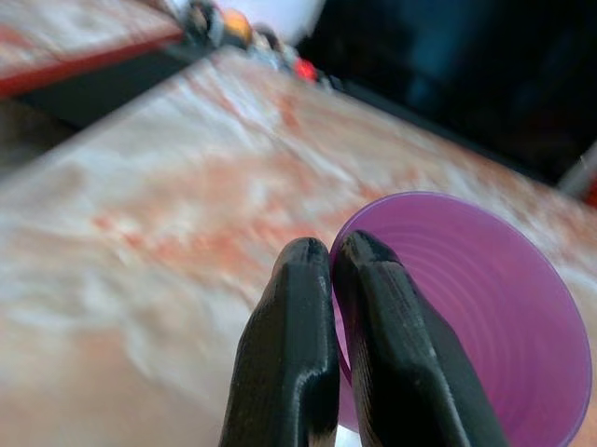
Range to pixel (43,169)? No need to be exact. Roughly 255 millimeters from the viewpoint.
I'd like the distance from the camera to pixel (168,250). No need to be exact. Pixel (168,250) sits about 242 millimeters away.
Is the separation between pixel (71,158) and the camera under 100 millimeters? (yes/no) No
Let me know whether pixel (479,159) is farther from the camera than 320 millimeters. (yes/no) Yes
From where this photo was taken, how far away is pixel (539,223)? No need to be exact. Depth: 605 millimeters.
